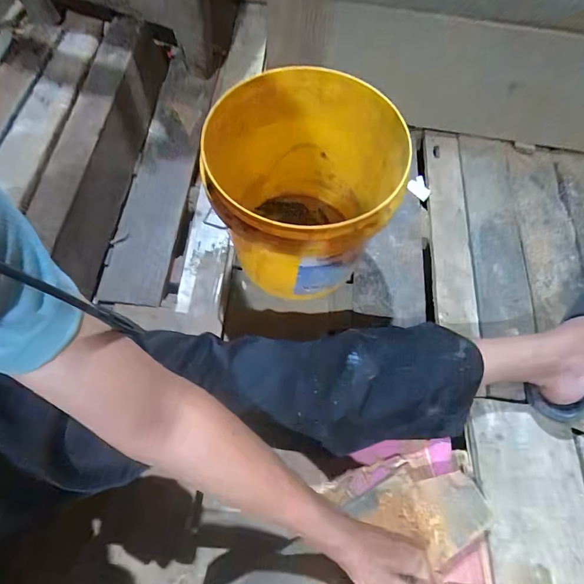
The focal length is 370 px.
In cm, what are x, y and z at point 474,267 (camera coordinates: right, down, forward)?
(33.9, -4.5, 68.2)

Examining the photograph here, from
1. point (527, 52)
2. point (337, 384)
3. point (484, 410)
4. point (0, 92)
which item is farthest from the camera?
point (0, 92)

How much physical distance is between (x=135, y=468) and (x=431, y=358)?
39.5 centimetres

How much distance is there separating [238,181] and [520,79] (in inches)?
22.45

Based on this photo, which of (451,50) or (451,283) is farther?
(451,283)

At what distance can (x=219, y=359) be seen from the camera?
414 millimetres

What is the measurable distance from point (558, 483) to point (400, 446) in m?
0.224

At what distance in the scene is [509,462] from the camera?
1.751 feet

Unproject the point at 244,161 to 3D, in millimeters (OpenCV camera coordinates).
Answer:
(-86, -235, 656)

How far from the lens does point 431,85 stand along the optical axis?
665 mm

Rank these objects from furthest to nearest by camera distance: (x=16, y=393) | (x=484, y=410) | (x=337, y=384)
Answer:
(x=484, y=410) → (x=337, y=384) → (x=16, y=393)

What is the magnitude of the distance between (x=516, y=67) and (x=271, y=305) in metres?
0.620

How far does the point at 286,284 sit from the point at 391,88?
42.5 cm

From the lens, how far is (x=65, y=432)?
35.6 centimetres

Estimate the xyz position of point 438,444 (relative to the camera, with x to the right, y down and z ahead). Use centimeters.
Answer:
(21.9, 22.8, 54.9)

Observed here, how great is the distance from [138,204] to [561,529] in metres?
0.851

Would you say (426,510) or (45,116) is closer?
(426,510)

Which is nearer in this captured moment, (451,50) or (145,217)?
(451,50)

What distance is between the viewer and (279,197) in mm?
730

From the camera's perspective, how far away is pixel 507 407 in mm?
559

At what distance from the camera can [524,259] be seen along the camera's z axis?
0.672 metres

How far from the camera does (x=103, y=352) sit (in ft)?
0.858

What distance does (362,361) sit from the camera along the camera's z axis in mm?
459
